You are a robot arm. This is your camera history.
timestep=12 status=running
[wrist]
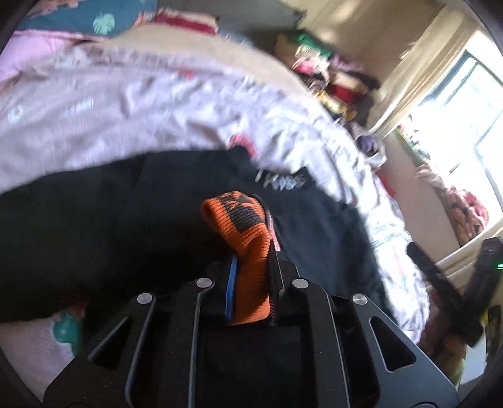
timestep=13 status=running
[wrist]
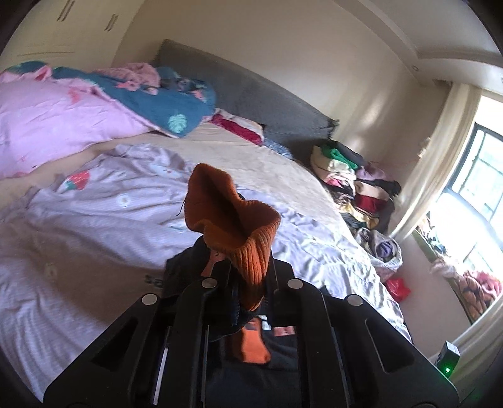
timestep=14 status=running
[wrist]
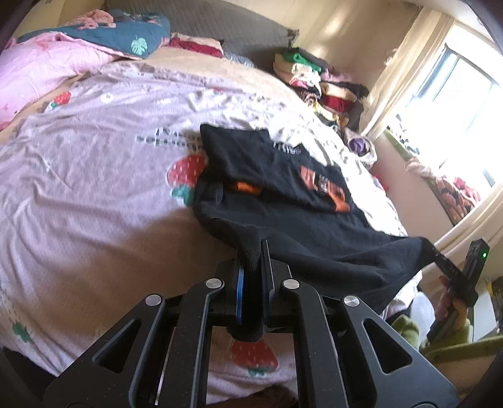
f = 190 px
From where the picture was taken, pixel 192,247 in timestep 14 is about 20.6 centimeters away.
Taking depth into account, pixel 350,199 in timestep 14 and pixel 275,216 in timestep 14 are 25.2 centimeters apart.
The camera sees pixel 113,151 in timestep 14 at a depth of 24.3 centimeters.
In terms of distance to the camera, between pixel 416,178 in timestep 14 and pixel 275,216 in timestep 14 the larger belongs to pixel 416,178 in timestep 14.
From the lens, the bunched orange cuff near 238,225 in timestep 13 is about 11.8 centimeters away.
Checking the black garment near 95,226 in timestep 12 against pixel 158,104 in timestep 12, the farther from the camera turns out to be pixel 158,104 in timestep 12.
